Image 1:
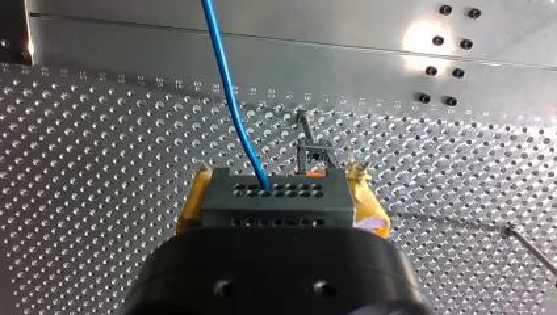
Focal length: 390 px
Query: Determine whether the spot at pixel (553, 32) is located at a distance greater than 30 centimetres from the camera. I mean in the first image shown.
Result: yes
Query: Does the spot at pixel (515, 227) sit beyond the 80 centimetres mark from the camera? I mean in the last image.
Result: no
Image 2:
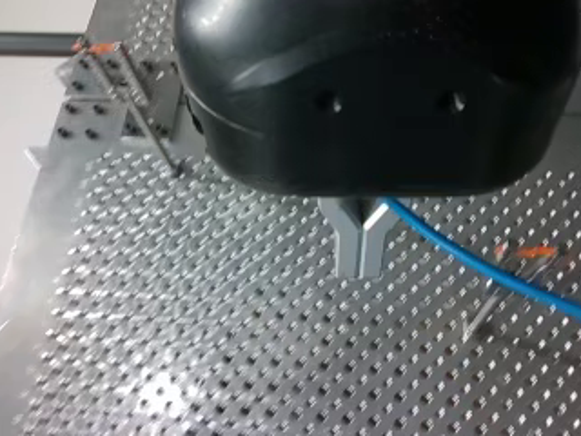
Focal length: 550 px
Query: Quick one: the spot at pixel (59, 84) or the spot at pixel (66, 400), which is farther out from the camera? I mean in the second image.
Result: the spot at pixel (59, 84)
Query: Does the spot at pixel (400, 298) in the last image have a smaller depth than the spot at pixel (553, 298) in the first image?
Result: yes
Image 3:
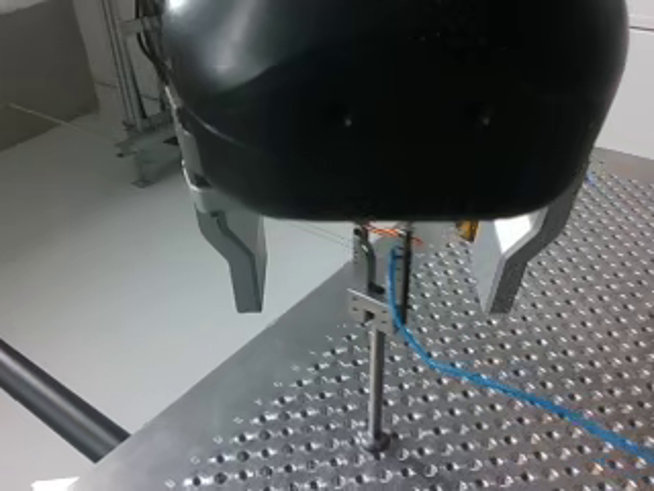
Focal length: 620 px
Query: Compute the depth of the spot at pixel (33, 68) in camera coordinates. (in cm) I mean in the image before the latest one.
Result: 66 centimetres
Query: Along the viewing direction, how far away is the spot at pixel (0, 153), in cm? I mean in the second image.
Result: 60 centimetres
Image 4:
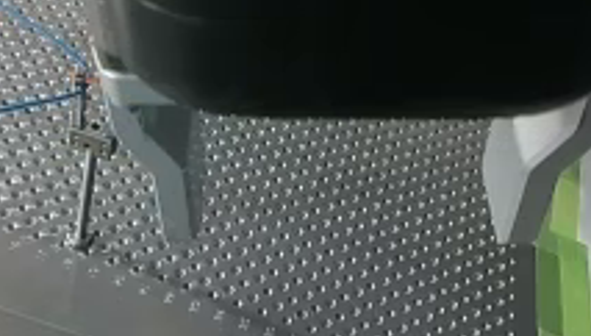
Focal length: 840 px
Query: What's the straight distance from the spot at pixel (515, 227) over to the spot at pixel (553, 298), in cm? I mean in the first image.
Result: 14 centimetres
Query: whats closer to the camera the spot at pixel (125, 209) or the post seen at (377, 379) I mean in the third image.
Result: the post seen at (377, 379)
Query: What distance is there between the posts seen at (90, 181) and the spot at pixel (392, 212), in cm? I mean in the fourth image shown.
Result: 28 centimetres
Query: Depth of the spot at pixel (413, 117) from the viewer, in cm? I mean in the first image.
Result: 44 centimetres
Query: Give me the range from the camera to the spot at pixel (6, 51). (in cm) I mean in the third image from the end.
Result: 68 centimetres
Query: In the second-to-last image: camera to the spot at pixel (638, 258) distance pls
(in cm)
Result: 56 centimetres
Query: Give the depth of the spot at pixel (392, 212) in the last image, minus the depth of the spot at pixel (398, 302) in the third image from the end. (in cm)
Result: 30 centimetres
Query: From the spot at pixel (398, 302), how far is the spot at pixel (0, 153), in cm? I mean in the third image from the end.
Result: 44 centimetres
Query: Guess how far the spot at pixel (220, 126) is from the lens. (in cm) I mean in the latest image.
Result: 77 centimetres
